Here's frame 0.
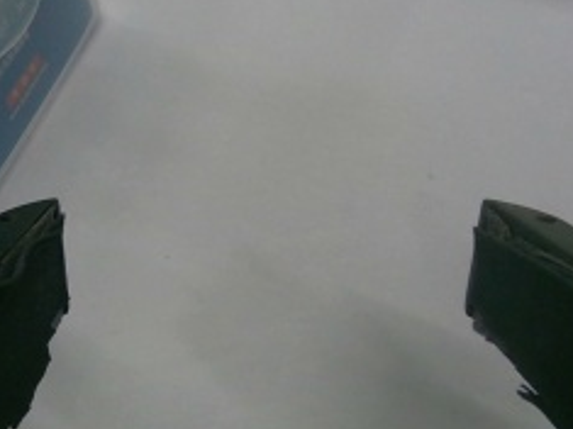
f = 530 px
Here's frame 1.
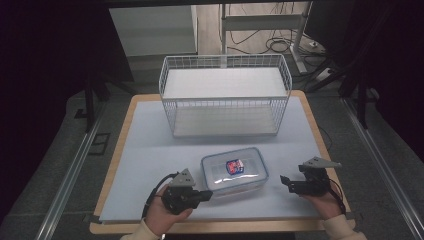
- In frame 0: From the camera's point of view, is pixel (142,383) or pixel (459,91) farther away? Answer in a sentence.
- When pixel (459,91) and pixel (142,383) are compared by camera distance, the farther is pixel (459,91).
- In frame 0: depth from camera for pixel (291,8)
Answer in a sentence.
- The range from the camera to pixel (291,8) is 20.0 centimetres.
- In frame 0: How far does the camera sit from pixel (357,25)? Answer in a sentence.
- The camera is separated from pixel (357,25) by 19.6 centimetres.
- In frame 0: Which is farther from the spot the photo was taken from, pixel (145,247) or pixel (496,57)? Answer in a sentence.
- When pixel (145,247) and pixel (496,57) are compared by camera distance, the farther is pixel (496,57).
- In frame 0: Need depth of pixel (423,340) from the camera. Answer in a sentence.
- Relative to the camera, pixel (423,340) sits at a depth of 14.3 centimetres.
